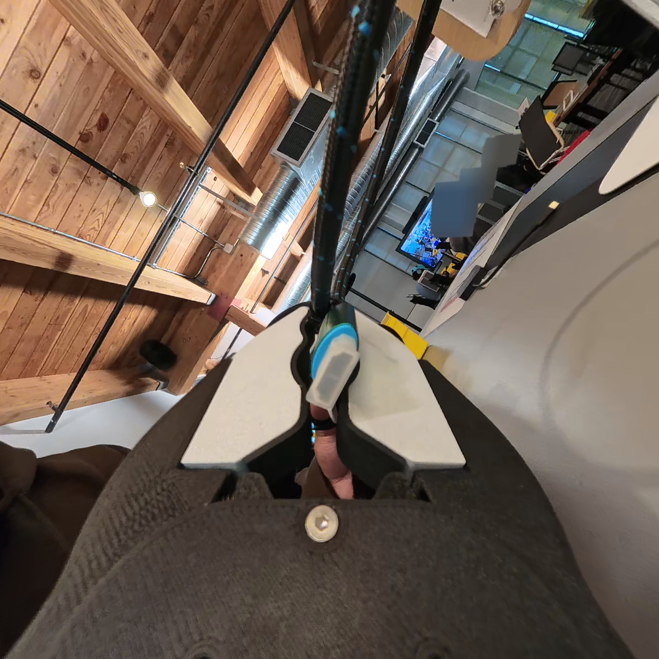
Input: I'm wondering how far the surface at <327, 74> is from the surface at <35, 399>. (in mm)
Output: approx. 4230 mm
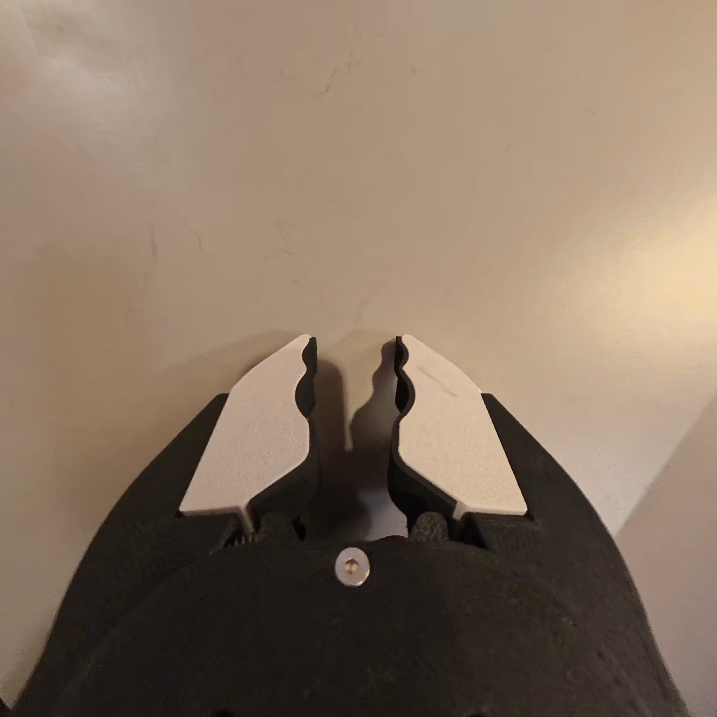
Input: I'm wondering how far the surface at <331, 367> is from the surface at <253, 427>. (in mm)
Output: approx. 68 mm
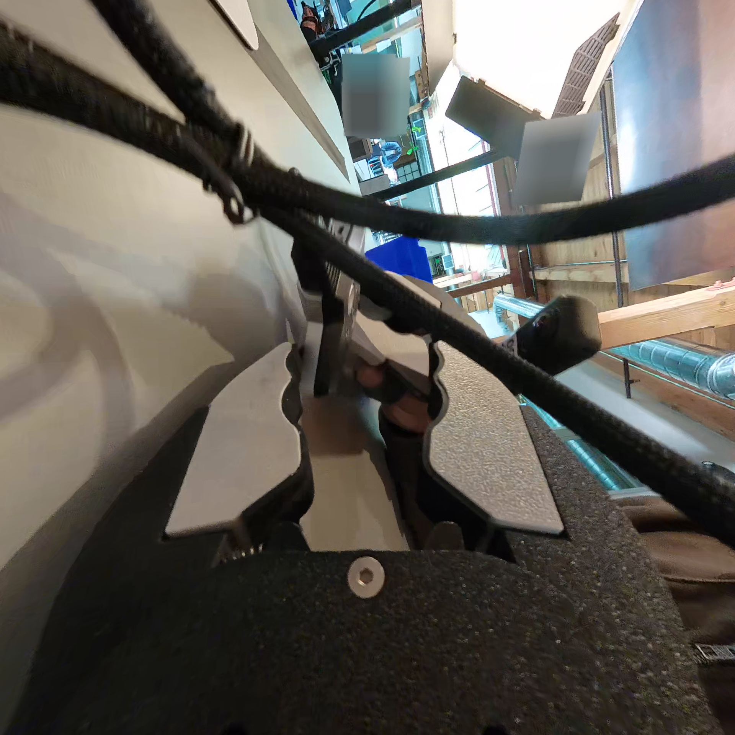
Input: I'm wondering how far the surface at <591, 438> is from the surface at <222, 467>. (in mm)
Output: approx. 85 mm
